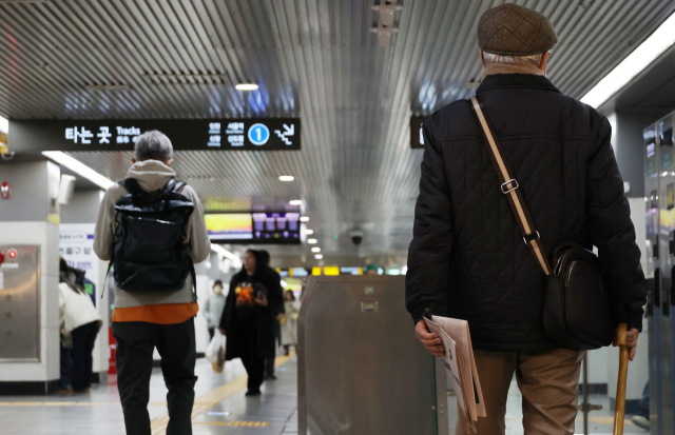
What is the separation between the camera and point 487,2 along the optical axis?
6414mm

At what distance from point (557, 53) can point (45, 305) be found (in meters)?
7.38

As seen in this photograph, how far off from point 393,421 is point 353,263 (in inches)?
1333

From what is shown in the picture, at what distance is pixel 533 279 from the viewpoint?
2.21m

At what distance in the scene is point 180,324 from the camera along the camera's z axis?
377cm

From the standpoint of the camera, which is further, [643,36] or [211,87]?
[211,87]

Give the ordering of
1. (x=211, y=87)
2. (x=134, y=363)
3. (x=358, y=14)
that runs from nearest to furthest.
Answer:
(x=134, y=363) < (x=358, y=14) < (x=211, y=87)

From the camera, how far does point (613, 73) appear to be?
28.1ft

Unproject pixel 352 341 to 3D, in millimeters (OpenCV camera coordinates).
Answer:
(74, 603, 3842)

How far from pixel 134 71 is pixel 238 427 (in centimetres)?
394

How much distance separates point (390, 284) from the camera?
3.84 m

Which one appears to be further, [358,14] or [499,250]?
[358,14]

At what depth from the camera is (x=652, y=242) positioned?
529 centimetres

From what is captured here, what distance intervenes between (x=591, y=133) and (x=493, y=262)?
19.5 inches

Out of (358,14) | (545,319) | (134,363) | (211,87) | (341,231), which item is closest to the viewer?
(545,319)

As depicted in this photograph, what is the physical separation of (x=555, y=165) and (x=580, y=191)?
0.35ft

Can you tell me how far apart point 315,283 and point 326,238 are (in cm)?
2264

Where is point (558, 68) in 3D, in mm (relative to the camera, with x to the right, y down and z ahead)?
(2324, -1564, 8336)

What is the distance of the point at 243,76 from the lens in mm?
8500

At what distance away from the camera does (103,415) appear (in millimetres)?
7512

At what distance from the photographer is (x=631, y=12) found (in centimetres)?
654

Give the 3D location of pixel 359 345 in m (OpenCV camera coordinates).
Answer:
(0.10, 0.62, 3.84)

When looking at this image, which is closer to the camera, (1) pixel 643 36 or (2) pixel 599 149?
(2) pixel 599 149
